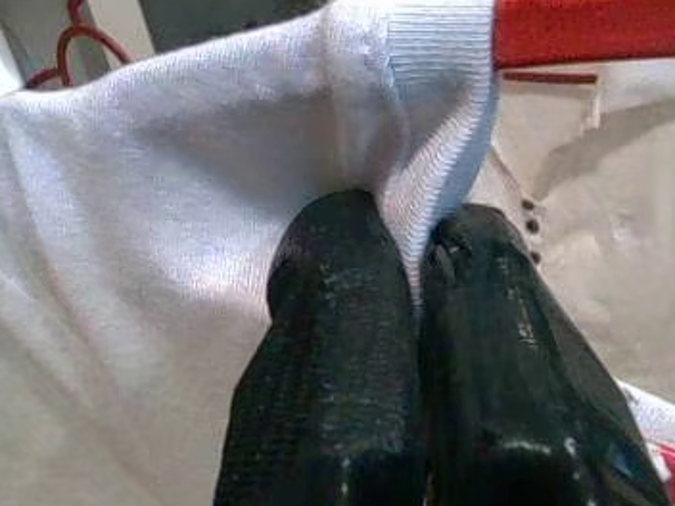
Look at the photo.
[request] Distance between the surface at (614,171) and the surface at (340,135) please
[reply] 470 millimetres
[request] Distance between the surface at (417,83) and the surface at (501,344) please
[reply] 30 millimetres
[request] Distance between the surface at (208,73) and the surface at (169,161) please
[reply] 15 millimetres
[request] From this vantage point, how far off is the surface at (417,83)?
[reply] 81 millimetres
